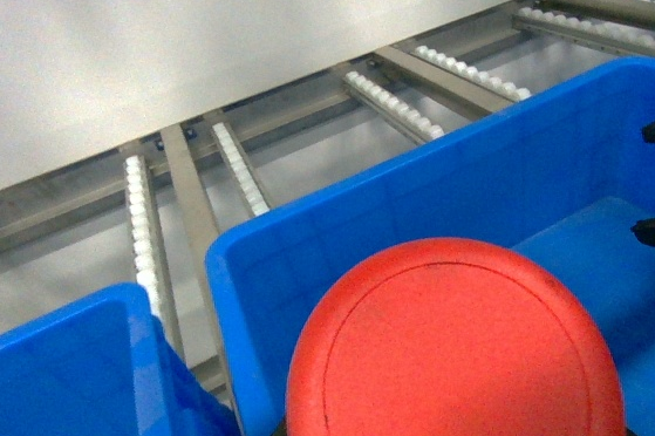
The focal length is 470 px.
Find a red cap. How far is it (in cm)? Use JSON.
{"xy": [451, 367], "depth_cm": 6.9}
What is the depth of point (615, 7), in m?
0.972
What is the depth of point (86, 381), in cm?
33.1
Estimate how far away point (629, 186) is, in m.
0.496
